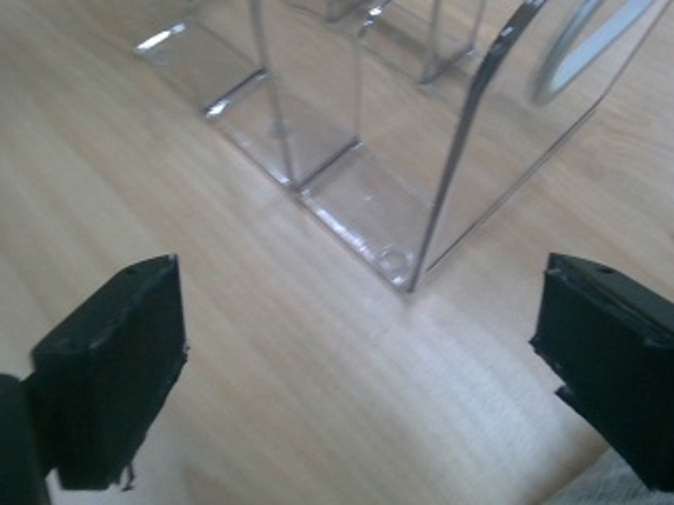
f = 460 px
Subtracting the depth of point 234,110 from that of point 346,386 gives -67 millimeters.
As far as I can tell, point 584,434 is 188 millimeters from the camera.
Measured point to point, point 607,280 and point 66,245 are 245 millimeters apart.
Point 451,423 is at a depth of 192 millimeters.
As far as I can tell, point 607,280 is 84 millimeters from the camera.
